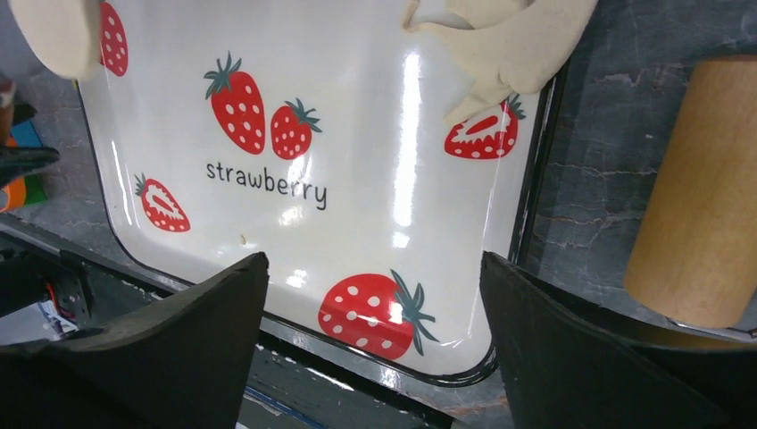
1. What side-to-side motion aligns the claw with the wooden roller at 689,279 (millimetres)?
It's 115 mm to the right.
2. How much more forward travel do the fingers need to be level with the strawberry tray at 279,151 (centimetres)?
11.1 cm along the approach axis.
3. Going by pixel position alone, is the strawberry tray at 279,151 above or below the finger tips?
In the 2D image, the strawberry tray at 279,151 is above the finger tips.
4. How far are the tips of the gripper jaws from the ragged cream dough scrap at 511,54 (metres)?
About 0.102 m.
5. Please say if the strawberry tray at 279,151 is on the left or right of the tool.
From what I can see, left.
